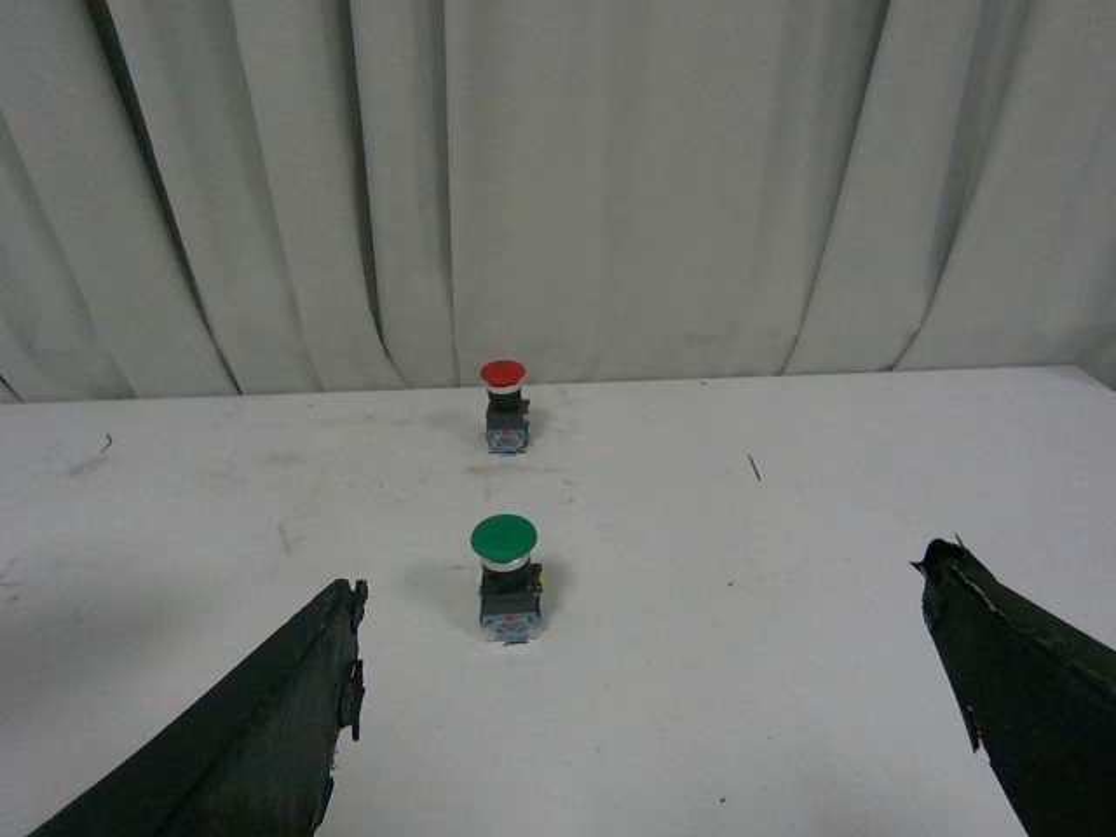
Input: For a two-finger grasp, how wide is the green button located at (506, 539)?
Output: 38 millimetres
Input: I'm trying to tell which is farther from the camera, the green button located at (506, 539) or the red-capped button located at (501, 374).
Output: the red-capped button
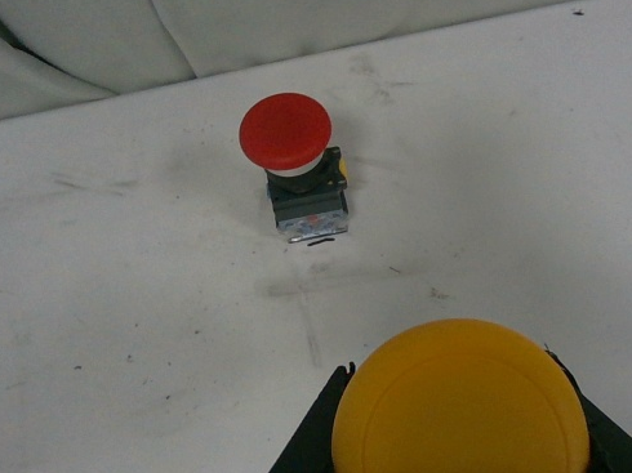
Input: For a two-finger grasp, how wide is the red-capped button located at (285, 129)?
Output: 38 millimetres
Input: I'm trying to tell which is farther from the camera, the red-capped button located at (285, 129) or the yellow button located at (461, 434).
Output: the red-capped button
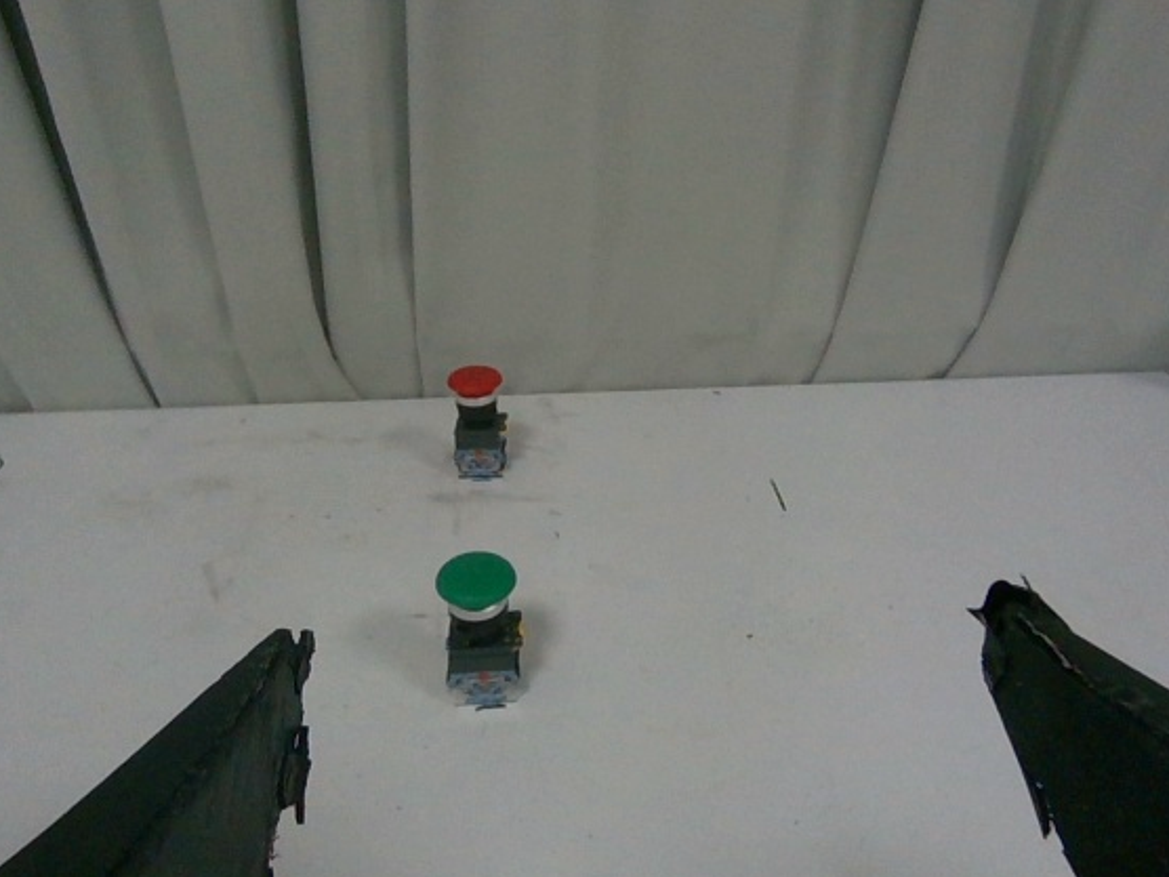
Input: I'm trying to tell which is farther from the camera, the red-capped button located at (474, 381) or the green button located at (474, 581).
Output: the red-capped button
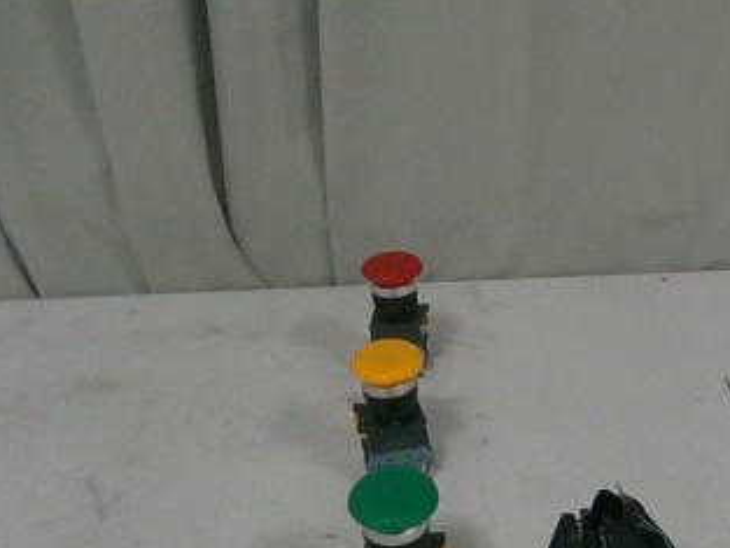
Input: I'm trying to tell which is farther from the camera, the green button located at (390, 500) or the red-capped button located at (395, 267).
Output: the red-capped button
